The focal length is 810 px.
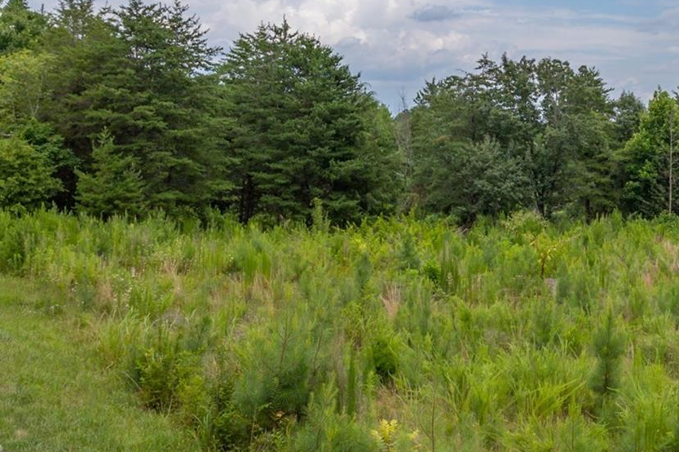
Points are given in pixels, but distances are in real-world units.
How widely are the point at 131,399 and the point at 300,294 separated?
179 inches

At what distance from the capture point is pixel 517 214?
31.5 metres

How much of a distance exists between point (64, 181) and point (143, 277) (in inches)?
644

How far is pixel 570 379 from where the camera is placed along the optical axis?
31.4ft

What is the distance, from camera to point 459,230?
94.2 feet

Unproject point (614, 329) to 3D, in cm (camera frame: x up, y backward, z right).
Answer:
(-134, -1003, 354)

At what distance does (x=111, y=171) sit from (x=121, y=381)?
1867 cm

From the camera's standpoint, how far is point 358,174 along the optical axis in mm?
37433

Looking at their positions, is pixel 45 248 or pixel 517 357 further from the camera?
pixel 45 248

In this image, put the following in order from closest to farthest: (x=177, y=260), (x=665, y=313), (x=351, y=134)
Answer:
(x=665, y=313) < (x=177, y=260) < (x=351, y=134)

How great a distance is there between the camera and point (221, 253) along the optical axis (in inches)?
758

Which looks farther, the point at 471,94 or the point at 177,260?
the point at 471,94

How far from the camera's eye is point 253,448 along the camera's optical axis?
356 inches

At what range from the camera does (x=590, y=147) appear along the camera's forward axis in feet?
152

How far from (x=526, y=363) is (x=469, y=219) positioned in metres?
32.8

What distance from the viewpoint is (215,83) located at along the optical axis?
36267mm

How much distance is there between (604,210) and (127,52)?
3131 cm

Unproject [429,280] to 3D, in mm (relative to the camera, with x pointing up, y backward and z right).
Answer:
(-1070, -16132, 1857)

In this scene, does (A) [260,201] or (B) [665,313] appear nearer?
(B) [665,313]

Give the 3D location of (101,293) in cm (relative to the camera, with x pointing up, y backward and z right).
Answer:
(-121, -1641, -424)

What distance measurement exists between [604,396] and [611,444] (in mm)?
1506

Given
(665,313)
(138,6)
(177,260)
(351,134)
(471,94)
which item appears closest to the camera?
(665,313)

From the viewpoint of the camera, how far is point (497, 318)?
13.0 metres
